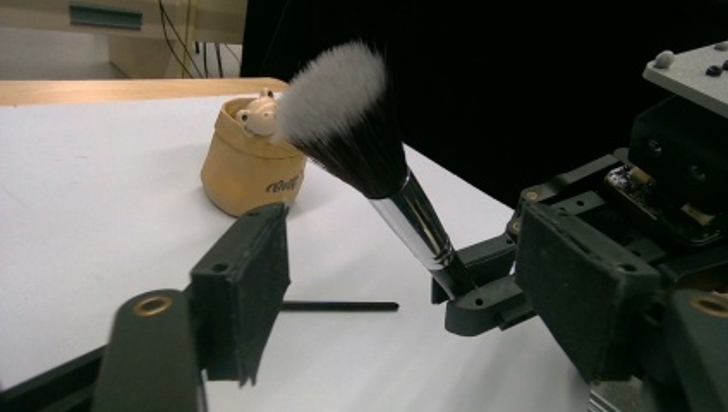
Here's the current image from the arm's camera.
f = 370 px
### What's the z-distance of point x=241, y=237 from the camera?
0.082 m

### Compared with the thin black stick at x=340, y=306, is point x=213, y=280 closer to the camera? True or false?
True

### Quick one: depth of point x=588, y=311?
0.076 m

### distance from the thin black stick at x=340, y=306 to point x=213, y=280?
0.204 m

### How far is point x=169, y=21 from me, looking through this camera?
1.364 m

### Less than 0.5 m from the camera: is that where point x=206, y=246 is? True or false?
True

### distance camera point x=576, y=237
0.082 m

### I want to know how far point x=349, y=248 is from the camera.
0.323 m

